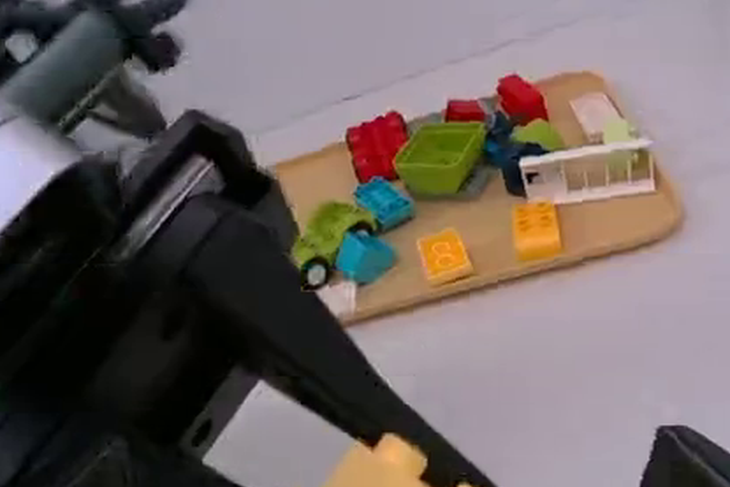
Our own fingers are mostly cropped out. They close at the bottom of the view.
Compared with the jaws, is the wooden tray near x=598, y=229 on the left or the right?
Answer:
right
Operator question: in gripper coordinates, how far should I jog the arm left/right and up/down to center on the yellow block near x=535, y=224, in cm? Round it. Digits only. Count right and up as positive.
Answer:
[11, -15]
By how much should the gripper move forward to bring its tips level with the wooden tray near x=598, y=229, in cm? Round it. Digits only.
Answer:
38
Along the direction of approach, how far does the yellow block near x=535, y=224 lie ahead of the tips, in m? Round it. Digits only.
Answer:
0.38
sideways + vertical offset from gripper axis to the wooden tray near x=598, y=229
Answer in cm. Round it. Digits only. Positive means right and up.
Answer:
[15, -16]
